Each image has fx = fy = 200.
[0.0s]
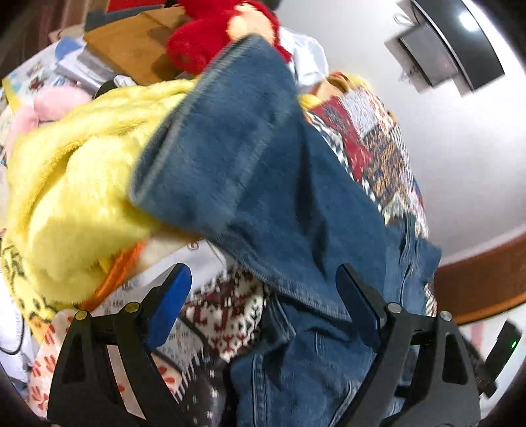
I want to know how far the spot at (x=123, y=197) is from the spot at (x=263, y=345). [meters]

0.155 meters

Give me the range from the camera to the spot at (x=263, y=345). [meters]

0.147 meters

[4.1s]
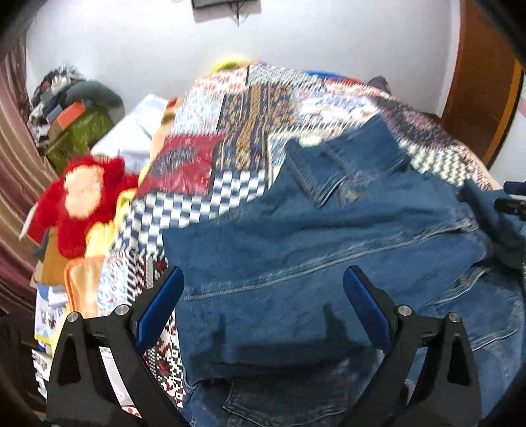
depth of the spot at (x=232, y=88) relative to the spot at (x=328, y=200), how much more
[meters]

0.248 meters

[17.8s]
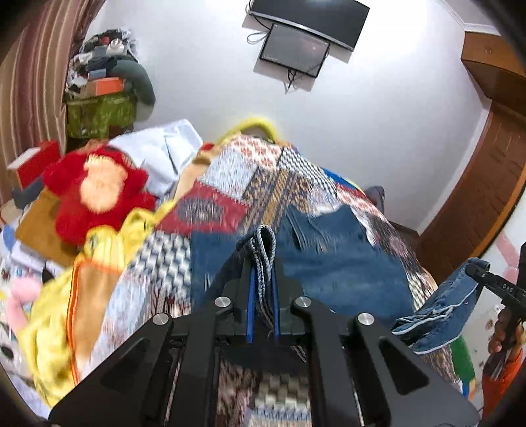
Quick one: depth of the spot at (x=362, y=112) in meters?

1.260 meters

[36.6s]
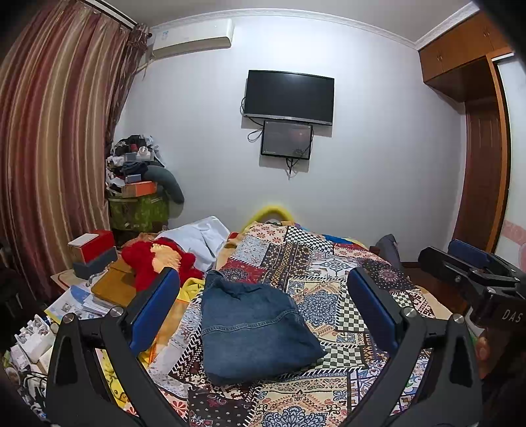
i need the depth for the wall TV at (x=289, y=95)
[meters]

1.457 meters

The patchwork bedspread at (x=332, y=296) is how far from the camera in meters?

0.529 meters

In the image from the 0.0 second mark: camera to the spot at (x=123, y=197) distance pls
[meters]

0.074 meters

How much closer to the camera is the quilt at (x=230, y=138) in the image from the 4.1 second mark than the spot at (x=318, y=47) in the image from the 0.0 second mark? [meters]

0.225 meters

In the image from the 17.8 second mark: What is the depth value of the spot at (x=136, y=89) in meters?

1.012 meters

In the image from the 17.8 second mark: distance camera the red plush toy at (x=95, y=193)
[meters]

0.316 meters

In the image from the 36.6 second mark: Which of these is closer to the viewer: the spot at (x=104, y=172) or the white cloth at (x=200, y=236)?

the white cloth at (x=200, y=236)

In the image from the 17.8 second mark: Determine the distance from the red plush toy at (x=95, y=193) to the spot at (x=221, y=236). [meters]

0.294 meters

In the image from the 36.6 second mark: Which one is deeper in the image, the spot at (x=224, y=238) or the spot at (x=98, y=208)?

the spot at (x=98, y=208)

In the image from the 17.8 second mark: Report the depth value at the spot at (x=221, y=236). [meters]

0.365 meters

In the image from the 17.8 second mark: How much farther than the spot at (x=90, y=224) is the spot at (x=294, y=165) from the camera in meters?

0.372 meters

